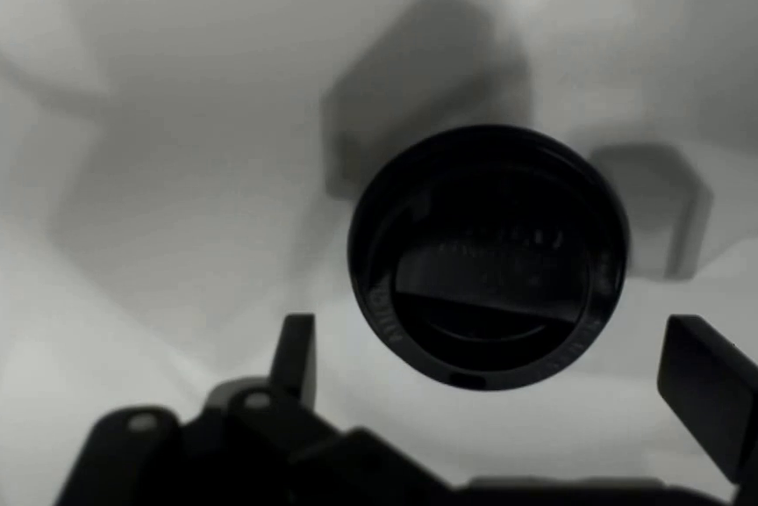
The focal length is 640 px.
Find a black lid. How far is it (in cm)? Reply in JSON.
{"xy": [490, 236], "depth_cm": 16.6}
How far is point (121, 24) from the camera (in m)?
0.170
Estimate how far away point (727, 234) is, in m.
0.183
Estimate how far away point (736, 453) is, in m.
0.129
